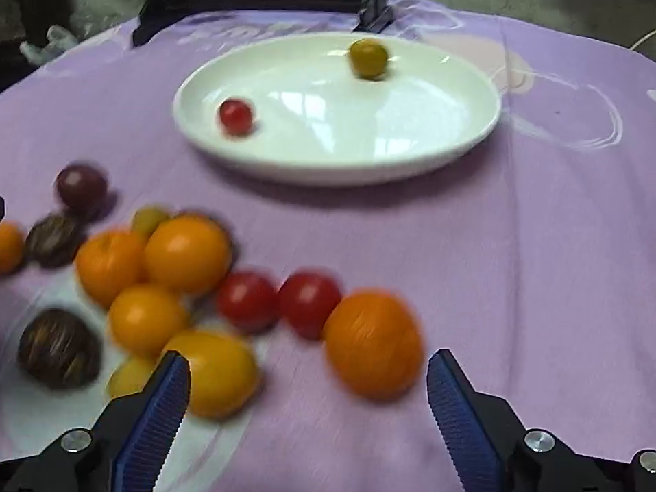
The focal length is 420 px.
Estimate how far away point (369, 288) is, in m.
0.212
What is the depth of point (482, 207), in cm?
24.7
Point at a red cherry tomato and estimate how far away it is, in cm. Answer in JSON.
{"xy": [309, 296], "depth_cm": 17.9}
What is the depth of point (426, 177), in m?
0.271
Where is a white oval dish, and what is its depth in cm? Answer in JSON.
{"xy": [328, 126], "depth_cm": 31.6}
